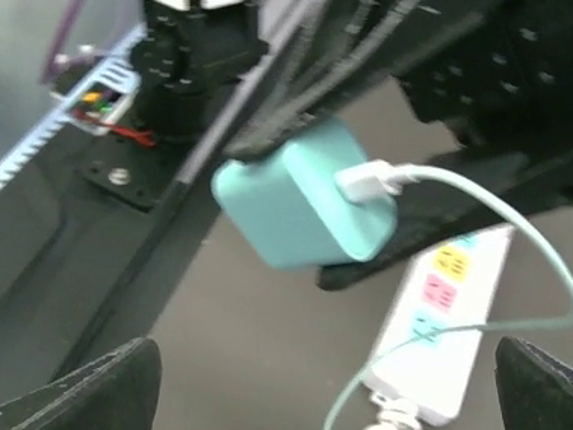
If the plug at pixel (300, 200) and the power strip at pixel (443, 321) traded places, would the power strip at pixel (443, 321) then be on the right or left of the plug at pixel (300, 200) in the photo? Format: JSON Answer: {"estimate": "left"}
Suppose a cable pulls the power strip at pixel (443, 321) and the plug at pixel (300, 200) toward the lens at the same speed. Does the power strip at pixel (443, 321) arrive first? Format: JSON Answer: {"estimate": "no"}
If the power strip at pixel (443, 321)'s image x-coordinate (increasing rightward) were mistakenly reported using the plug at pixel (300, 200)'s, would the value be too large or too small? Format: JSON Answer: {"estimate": "too small"}
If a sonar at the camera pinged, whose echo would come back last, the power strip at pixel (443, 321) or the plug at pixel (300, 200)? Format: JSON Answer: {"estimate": "the power strip"}
